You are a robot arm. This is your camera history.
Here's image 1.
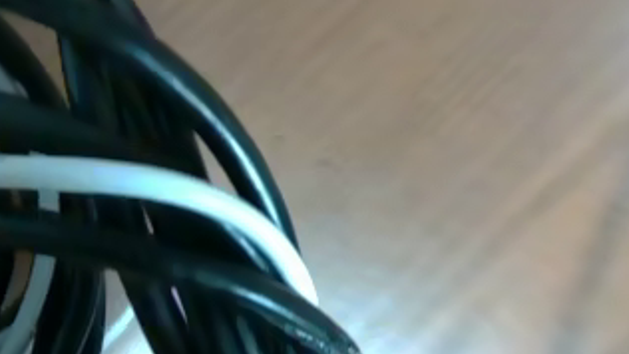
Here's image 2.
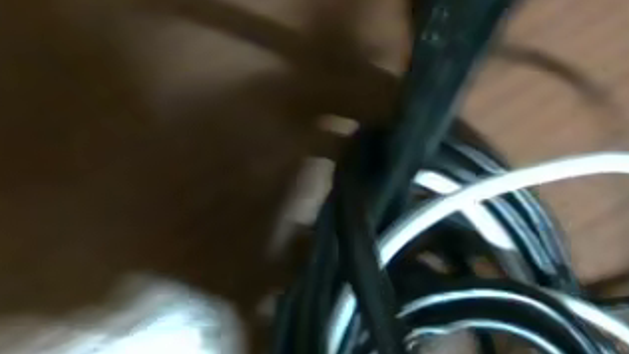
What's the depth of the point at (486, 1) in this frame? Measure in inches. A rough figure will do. About 5 in
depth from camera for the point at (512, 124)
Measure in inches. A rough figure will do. About 5 in
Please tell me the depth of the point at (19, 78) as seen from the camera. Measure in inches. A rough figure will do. About 4 in
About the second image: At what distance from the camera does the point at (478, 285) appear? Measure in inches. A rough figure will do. About 5 in
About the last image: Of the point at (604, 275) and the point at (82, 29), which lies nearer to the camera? The point at (82, 29)
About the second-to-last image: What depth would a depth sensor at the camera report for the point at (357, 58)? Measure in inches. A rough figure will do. About 7 in
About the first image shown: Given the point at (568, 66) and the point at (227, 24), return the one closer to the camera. The point at (227, 24)
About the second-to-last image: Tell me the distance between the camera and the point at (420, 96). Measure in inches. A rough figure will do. About 7 in
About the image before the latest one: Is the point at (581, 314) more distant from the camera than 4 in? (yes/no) Yes
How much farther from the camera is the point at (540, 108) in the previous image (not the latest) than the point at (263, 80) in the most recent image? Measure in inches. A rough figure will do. 4 in
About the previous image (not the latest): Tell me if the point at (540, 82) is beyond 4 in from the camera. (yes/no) Yes
